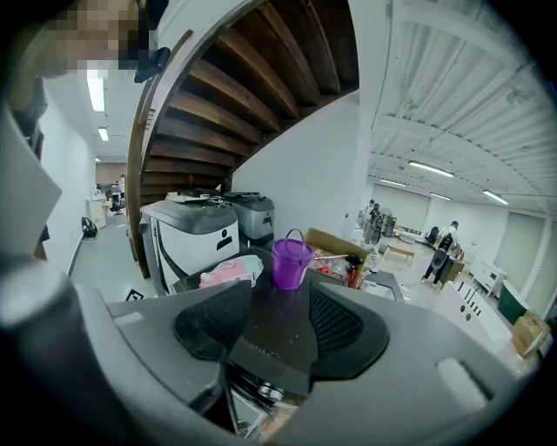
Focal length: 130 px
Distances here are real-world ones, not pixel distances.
(1) Calculate the distance from the point at (233, 233) to the point at (291, 172).
Solution: 1.00 m
(2) I wonder if the point at (352, 179) is further away from the camera than the point at (233, 233). (yes/no)
Solution: Yes
(3) Guess how far the point at (291, 172) is from the lens.
Solution: 1.51 m
